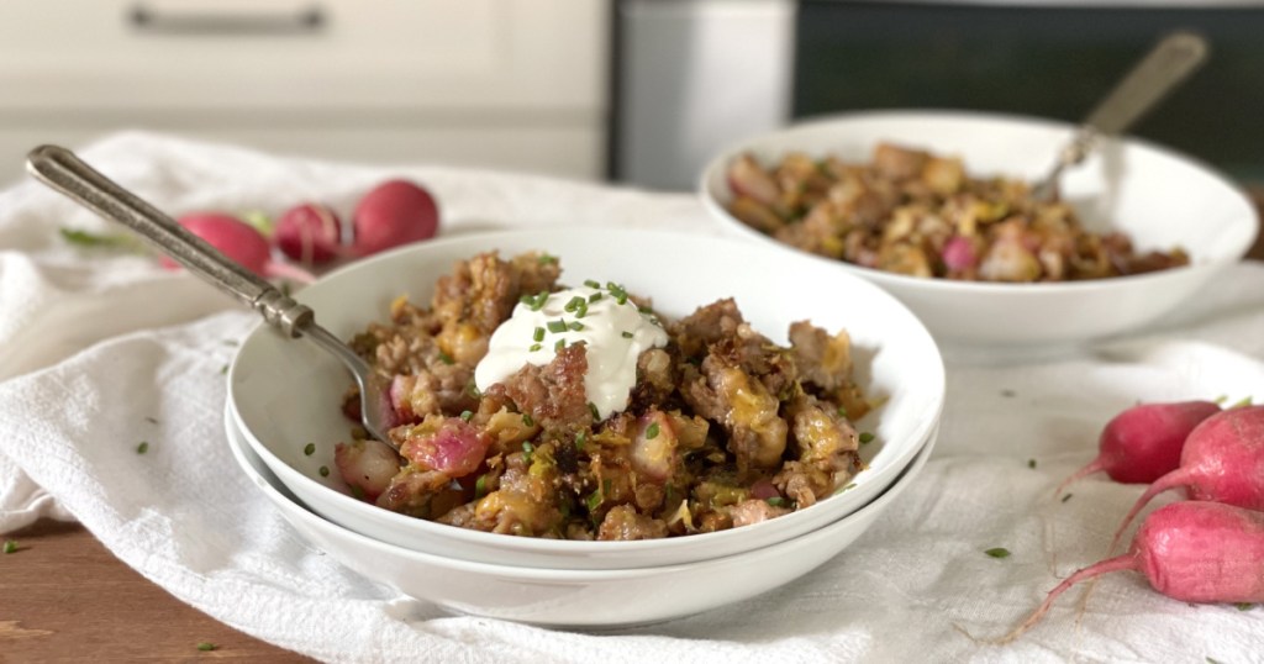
> Assess if point (x=320, y=249) is at a larger distance from the camera than the white bowl with food at (x=563, y=431). (yes/no)
Yes.
> Camera-to-silver fork in bowl at (x=209, y=269) range?
568 mm.
> Point (x=800, y=182) vs point (x=752, y=428), which is nearer the lens?
Point (x=752, y=428).
> how far away is the red radish at (x=1144, y=442) from the camera in this shot
564 mm.
> how far away is point (x=304, y=563) from the camera in this shot
532 mm.
